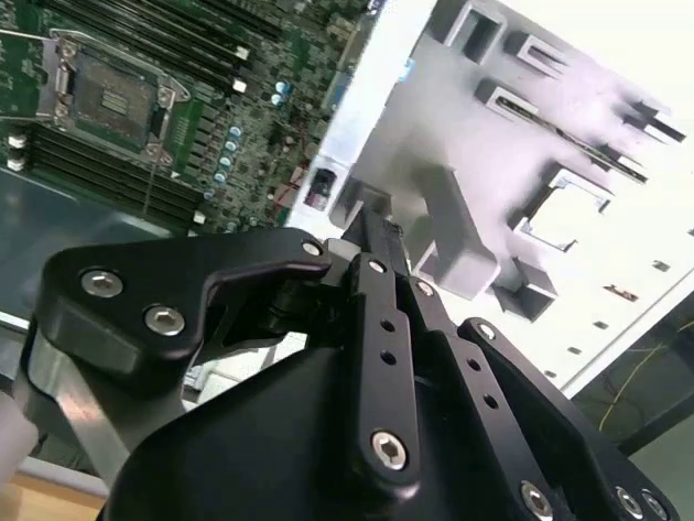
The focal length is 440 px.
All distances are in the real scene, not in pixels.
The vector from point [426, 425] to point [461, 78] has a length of 30 centimeters.
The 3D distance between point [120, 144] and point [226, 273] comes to 31 centimeters.
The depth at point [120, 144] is 34 centimeters.
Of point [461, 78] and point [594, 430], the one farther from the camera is point [461, 78].
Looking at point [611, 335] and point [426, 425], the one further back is point [611, 335].
